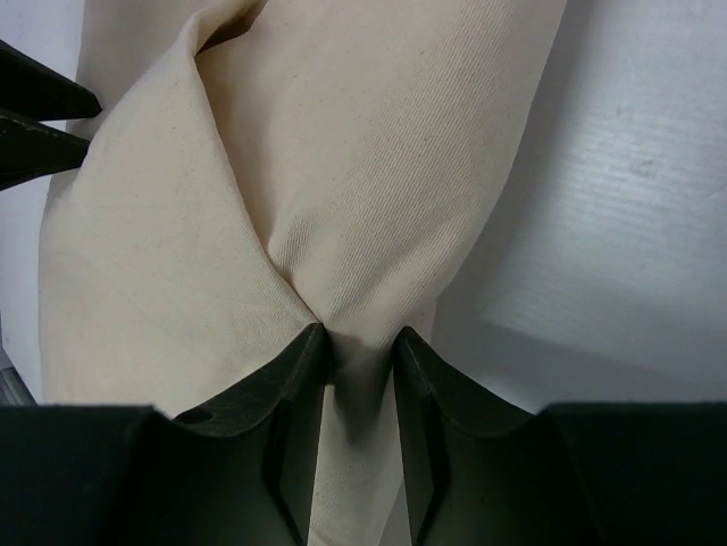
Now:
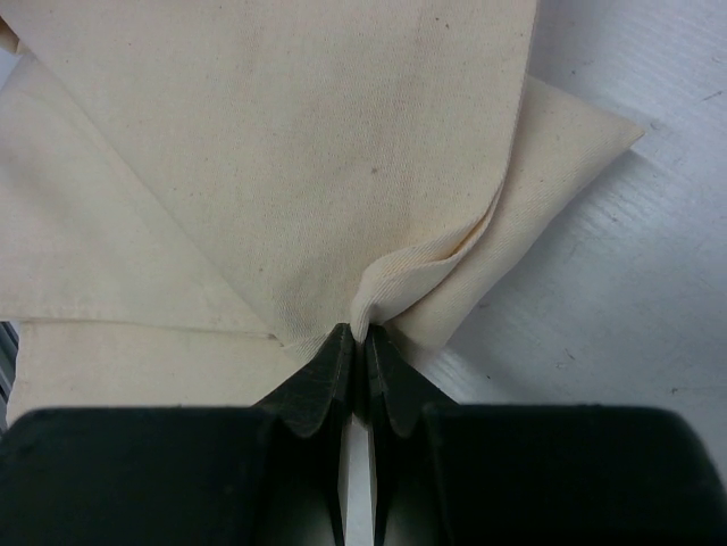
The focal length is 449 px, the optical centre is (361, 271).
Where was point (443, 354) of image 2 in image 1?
out of view
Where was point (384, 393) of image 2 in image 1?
on the gripper
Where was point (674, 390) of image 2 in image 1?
out of view
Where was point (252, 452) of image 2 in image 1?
on the gripper
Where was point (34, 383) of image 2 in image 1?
out of view
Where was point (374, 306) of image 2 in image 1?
moved
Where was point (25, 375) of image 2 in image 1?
out of view
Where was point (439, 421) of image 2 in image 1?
on the gripper
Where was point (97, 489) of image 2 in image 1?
on the gripper
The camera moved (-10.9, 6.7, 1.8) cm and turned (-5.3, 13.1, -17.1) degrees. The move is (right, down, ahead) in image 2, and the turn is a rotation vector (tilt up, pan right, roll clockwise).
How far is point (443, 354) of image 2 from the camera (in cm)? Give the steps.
Same point in image 1: out of view, so can't triangulate
Depth ≈ 18.1 cm
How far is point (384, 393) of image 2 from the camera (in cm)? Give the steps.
Same point in image 1: it moves with the camera, so can't triangulate
Depth ≈ 8.6 cm
